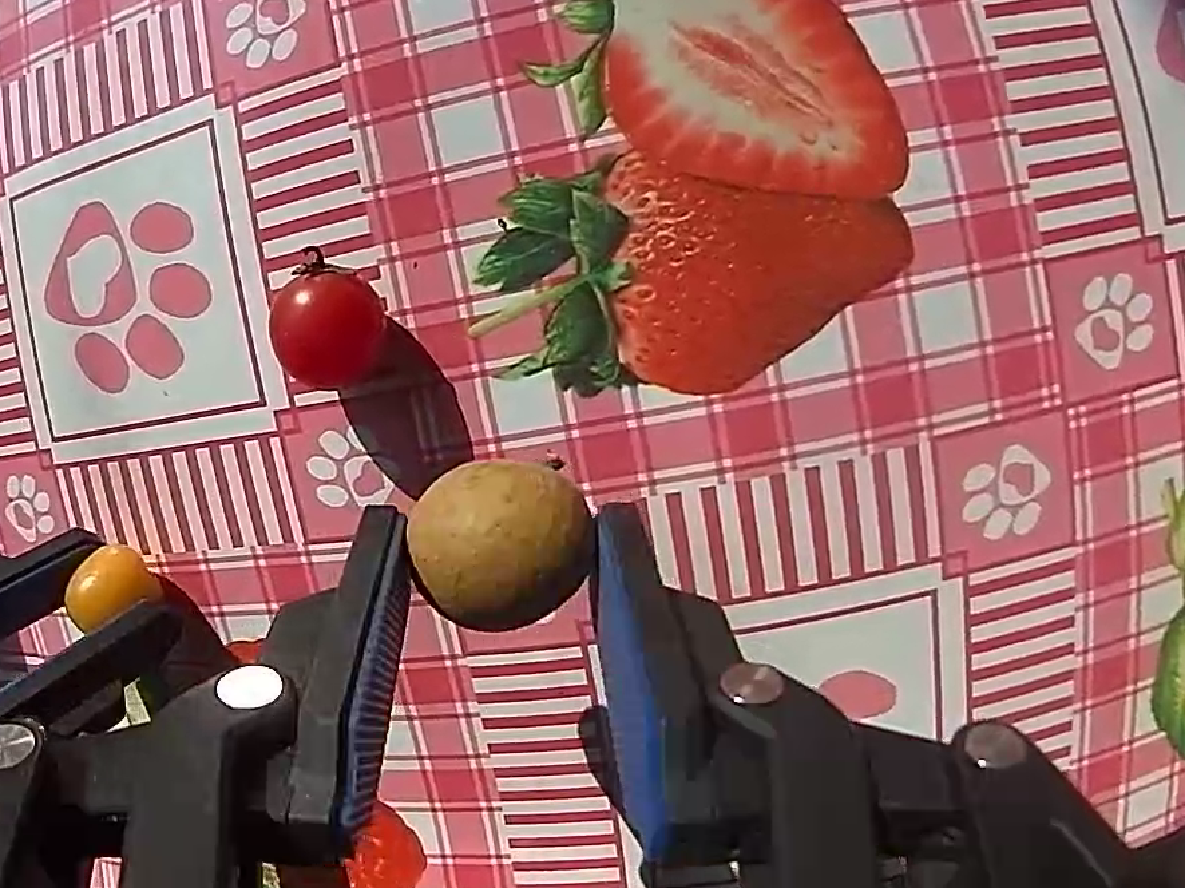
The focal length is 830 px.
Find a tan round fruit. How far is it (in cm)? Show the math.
Position in the image: (496, 536)
Opposite edges: (408, 546), (591, 546)
Apparent size = 591 − 408 = 183 px
Physical size ≈ 2.5 cm
Depth = focal length × physical size ÷ apparent size = 830 × 2.5 ÷ 183 = 11.3 cm
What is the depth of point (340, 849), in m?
0.064
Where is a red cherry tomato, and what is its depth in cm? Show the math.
Position in the image: (325, 313)
Opposite edges: (279, 290), (374, 364)
Apparent size = √((374 − 279)² + (364 − 290)²) = 120 px
Physical size ≈ 2.2 cm
Depth = focal length × physical size ÷ apparent size = 830 × 2.2 ÷ 120 = 15.2 cm
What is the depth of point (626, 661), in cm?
8.8
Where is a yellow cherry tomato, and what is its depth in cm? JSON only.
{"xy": [110, 579], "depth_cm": 15.7}
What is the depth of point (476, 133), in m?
0.152
